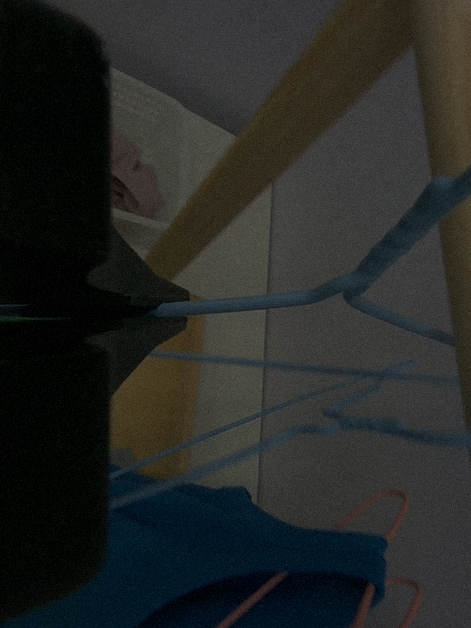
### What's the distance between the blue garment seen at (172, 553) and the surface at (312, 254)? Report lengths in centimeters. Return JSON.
{"estimate_cm": 54.7}

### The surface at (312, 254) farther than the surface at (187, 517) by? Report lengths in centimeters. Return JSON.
{"estimate_cm": 37.4}

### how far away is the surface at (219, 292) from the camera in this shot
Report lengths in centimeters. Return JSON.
{"estimate_cm": 75.7}

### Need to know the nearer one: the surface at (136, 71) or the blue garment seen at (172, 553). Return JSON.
{"estimate": "blue garment seen at (172, 553)"}

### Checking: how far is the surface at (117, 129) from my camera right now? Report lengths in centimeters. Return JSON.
{"estimate_cm": 70.6}

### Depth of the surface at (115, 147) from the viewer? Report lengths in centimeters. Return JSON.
{"estimate_cm": 64.2}

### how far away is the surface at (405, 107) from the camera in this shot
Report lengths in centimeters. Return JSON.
{"estimate_cm": 61.6}

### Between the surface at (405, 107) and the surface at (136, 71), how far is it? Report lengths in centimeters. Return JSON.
{"estimate_cm": 54.5}

